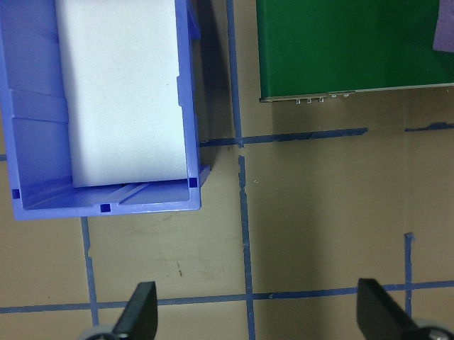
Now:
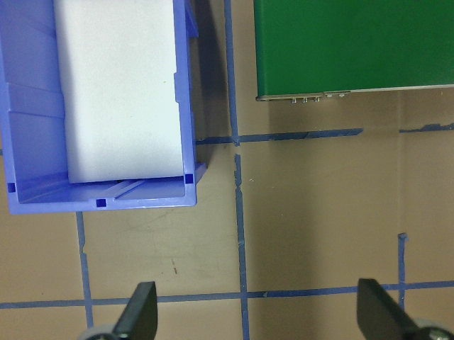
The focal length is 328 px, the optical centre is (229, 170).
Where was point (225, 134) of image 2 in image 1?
[228, 135]
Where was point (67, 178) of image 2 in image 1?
[71, 182]
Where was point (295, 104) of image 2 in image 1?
[299, 105]
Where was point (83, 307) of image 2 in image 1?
[89, 311]
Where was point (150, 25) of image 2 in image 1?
[152, 28]
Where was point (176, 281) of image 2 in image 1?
[182, 284]
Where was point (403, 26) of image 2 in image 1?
[407, 24]
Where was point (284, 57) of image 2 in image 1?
[287, 58]
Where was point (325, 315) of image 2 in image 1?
[331, 316]
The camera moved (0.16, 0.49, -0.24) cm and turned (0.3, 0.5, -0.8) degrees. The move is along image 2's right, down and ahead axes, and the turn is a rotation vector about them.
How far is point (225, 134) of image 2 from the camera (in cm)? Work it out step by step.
Same point in image 1: (228, 135)
Lens distortion: small
Corrected for the turn = (228, 135) rotated by (-0.3, -0.5, 0.8) degrees = (226, 137)
Parallax in y = 137 - 134 = 3 px, too small to triangulate
Depth by eye ≈ 47.3 cm
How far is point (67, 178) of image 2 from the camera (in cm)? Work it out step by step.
Same point in image 1: (71, 182)
Lens distortion: small
Corrected for the turn = (71, 182) rotated by (-0.3, -0.5, 0.8) degrees = (67, 182)
Parallax in y = 182 - 178 = 4 px, too small to triangulate
Depth by eye ≈ 44.1 cm
